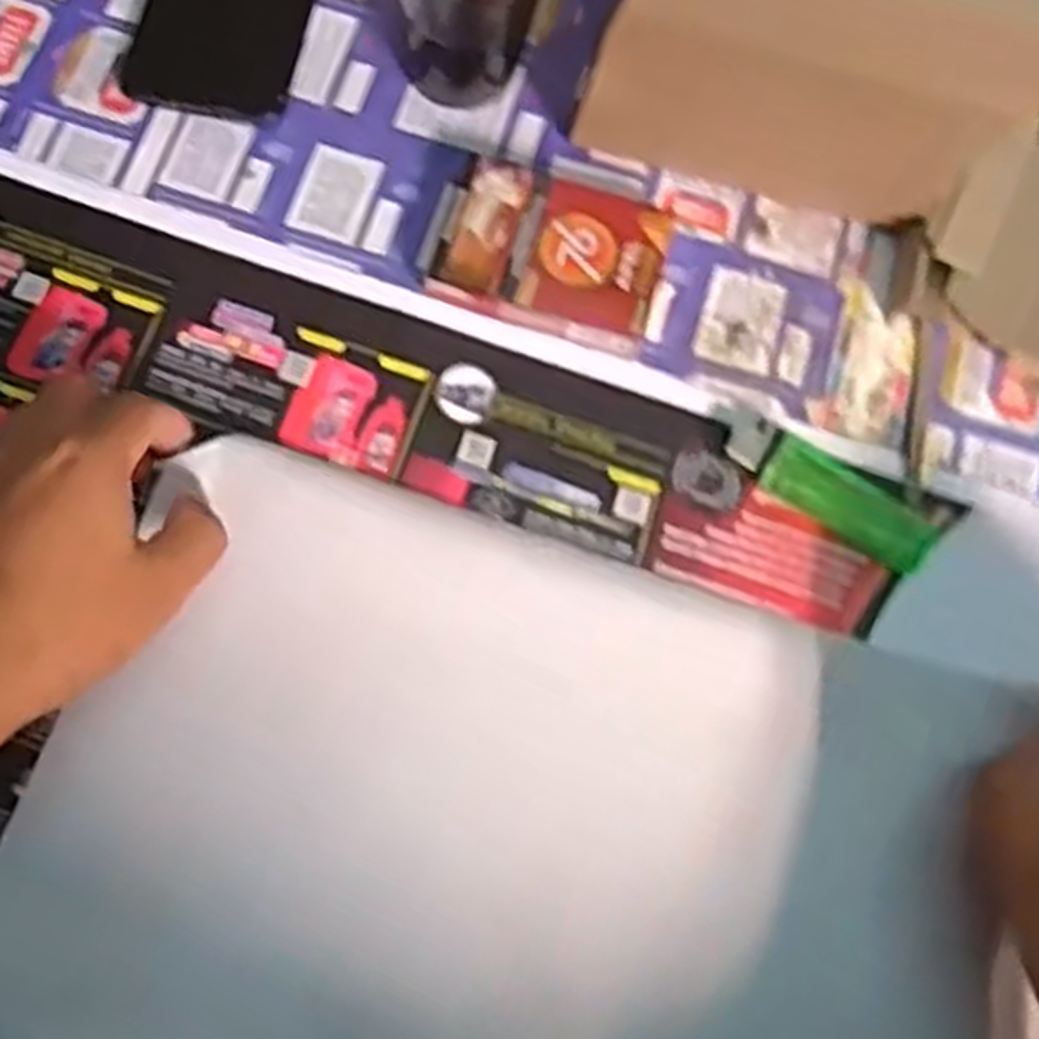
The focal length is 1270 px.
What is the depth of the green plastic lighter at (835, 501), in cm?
48.3
